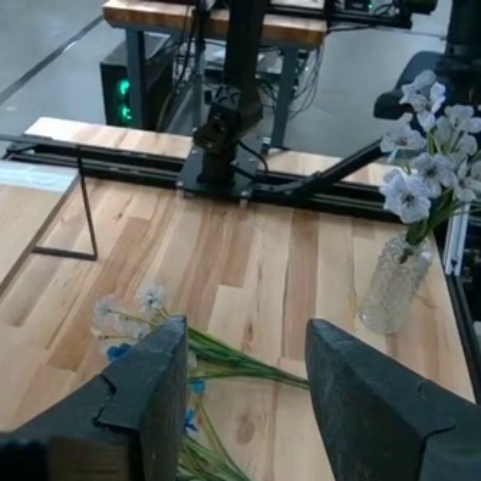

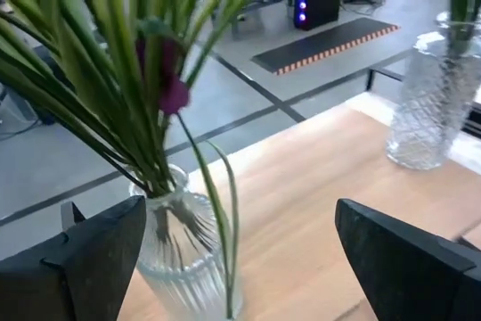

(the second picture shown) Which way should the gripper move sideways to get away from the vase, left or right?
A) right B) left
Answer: B)
